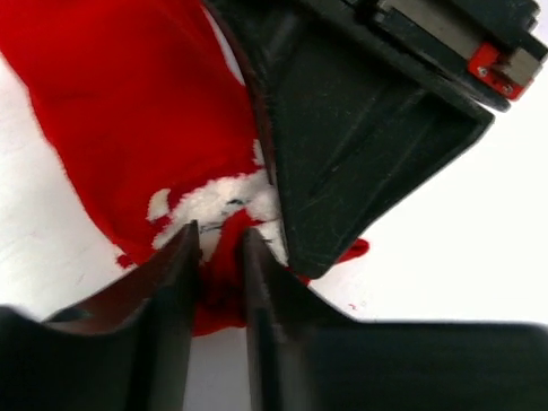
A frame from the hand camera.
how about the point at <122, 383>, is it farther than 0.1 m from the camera No.
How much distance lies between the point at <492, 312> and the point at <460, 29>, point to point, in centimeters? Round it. 16
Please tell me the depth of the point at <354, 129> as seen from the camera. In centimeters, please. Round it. 13
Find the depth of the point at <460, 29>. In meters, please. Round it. 0.11
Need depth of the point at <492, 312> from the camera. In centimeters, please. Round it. 23
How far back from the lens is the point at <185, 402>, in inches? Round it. 6
